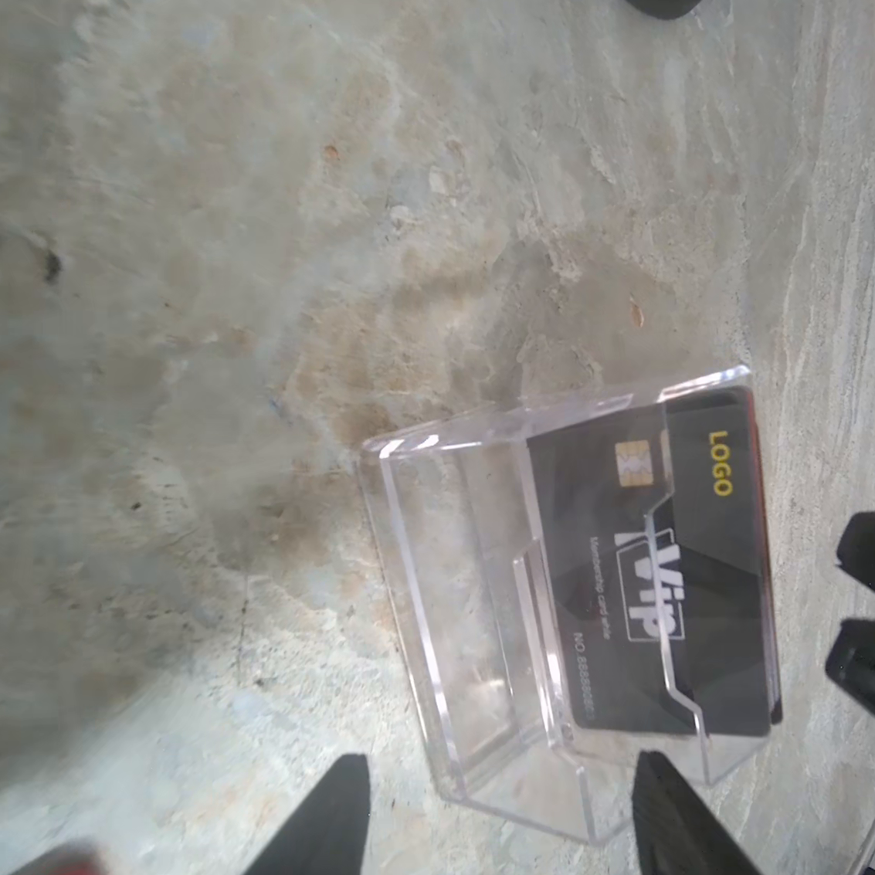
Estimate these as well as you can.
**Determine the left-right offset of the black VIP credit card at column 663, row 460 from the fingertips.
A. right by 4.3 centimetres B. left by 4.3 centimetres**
A. right by 4.3 centimetres

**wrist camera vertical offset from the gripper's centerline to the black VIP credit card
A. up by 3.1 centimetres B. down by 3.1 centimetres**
A. up by 3.1 centimetres

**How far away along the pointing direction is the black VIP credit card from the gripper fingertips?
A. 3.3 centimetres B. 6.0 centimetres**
B. 6.0 centimetres

